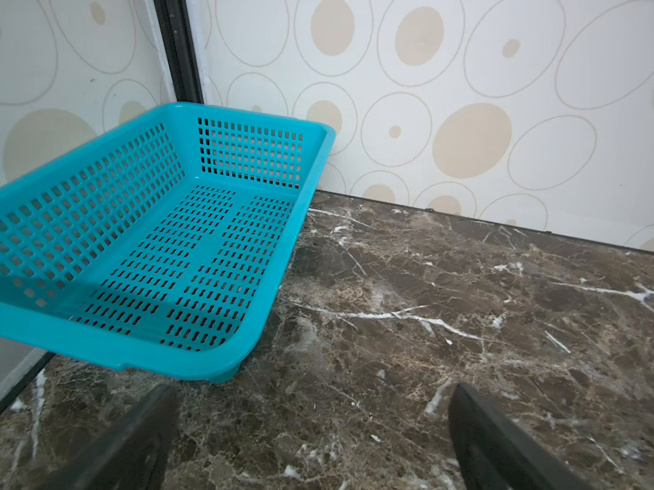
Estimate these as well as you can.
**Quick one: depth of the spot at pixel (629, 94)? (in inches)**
~14.2 inches.

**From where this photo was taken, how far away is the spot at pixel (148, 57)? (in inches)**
~14.0 inches.

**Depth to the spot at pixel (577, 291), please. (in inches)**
~14.1 inches.

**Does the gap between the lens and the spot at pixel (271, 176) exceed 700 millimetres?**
No.

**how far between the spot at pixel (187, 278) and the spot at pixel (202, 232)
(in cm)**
~7.5 centimetres.

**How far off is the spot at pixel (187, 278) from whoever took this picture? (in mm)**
~305 millimetres.

